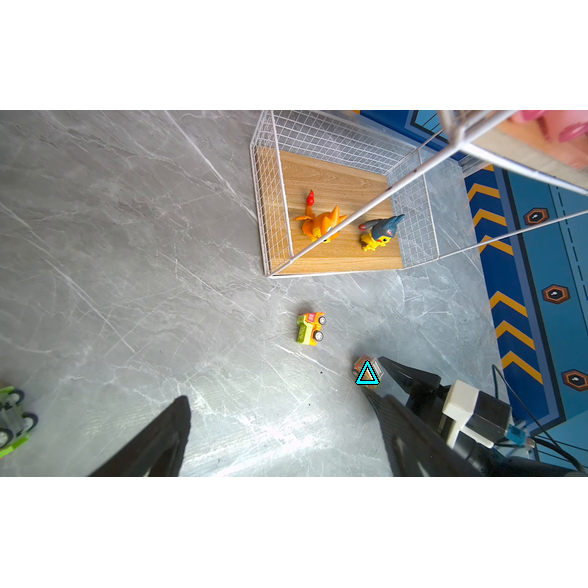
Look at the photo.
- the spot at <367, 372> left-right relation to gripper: right
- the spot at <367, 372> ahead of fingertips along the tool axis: 16.4 centimetres
